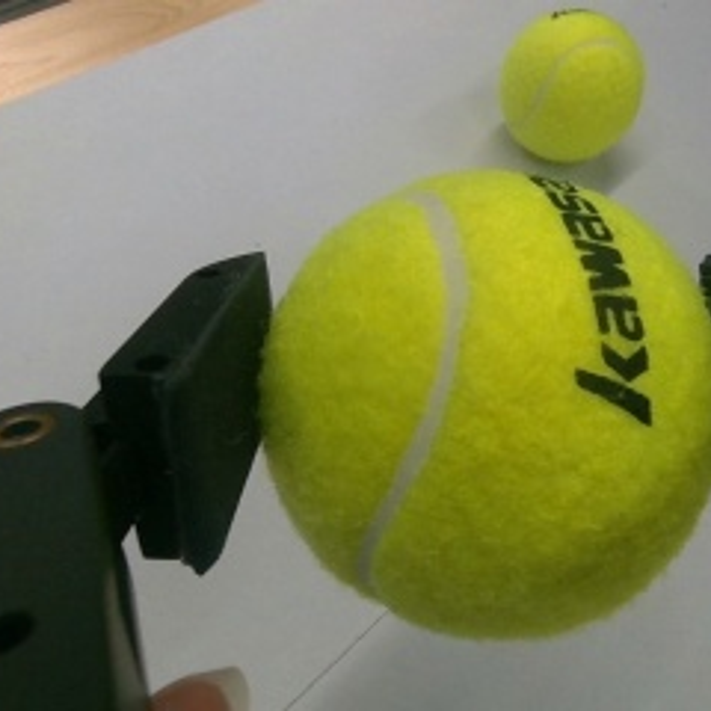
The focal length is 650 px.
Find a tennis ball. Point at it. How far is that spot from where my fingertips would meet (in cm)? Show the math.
Where the fingertips would meet: at (469, 327), depth ≈ 10.8 cm
Tennis ball: at (496, 383), depth ≈ 6.0 cm
Ahead = object depth − fingertip depth = 6.0 − 10.8 = -4.8 cm
Right of the fingertips ≈ 0.0 cm
Down from the fingertips ≈ 0.7 cm
Straight-line distance = √(ahead² + right² + down²) = √((-4.8)² + 0.0² + 0.7²) = 4.9 cm
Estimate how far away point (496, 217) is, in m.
0.067
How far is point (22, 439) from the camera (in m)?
0.070
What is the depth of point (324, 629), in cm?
19.3
